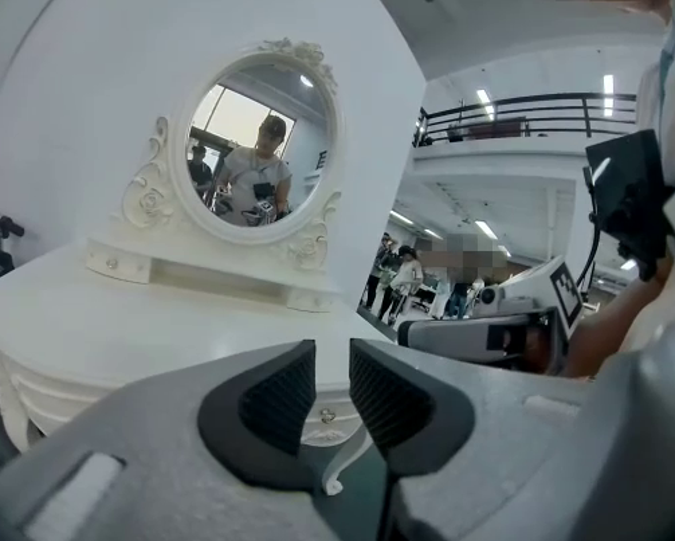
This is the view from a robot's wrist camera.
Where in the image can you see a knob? (328,415)
